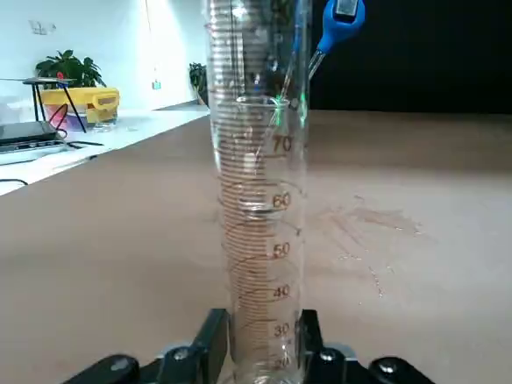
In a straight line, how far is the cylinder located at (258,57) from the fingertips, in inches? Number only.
4.5
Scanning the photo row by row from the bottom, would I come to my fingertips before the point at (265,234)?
yes
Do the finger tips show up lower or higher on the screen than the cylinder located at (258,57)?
lower
